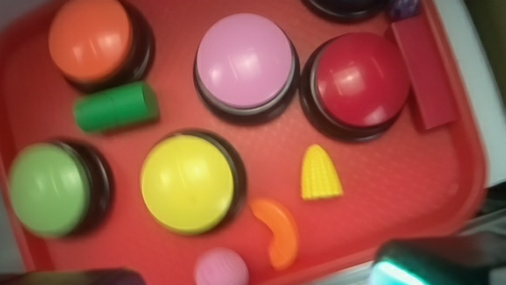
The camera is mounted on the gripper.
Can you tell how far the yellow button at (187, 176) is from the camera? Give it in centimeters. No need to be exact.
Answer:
About 22 centimeters.
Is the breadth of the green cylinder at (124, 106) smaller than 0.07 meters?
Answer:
Yes.
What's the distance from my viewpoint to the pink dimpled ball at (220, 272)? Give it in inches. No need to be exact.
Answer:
About 9 inches.
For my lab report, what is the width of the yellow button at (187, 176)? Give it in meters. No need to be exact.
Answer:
About 0.07 meters.
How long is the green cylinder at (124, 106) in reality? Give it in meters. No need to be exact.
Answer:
About 0.07 meters.
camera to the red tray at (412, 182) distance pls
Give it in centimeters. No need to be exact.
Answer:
About 25 centimeters.
